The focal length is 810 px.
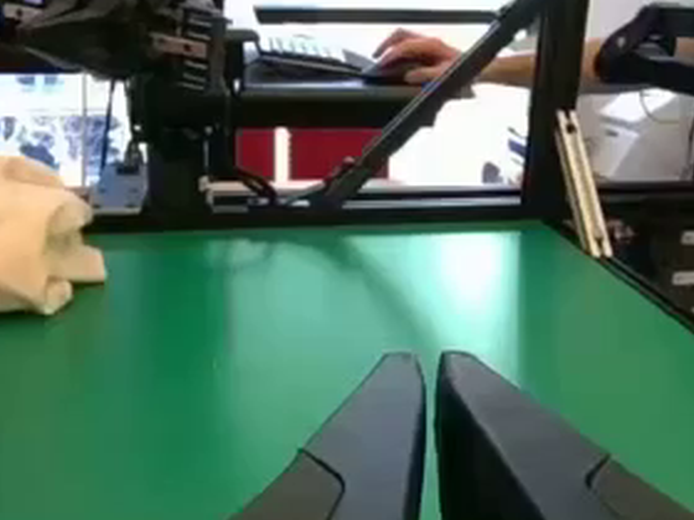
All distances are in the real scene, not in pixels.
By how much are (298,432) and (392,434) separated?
1.205ft

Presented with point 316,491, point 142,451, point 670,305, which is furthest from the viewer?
point 670,305

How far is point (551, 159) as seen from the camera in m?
0.778

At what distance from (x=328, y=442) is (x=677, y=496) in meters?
0.373

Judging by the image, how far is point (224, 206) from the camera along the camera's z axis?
2.516 feet

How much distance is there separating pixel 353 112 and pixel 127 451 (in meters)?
0.721

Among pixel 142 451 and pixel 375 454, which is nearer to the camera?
pixel 375 454

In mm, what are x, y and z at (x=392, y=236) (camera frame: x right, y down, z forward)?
(42, -22, 744)

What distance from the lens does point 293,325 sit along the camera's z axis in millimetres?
563

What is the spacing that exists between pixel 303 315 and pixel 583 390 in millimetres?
199

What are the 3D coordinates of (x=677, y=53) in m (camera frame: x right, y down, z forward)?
(0.371, -0.232, 0.902)

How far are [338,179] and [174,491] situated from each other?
1.418ft

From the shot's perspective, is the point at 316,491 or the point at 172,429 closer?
the point at 316,491

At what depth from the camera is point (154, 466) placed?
40.2cm

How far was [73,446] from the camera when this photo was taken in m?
0.416

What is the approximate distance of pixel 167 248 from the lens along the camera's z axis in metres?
0.699

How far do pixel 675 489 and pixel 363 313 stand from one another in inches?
9.85

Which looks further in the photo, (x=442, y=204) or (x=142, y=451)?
(x=442, y=204)

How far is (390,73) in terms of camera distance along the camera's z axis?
3.699 feet

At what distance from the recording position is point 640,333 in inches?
22.34

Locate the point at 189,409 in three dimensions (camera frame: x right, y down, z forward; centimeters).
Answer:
(-8.9, 8.5, 45.4)

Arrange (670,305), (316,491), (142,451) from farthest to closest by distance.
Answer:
(670,305)
(142,451)
(316,491)

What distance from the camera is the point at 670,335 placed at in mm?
565
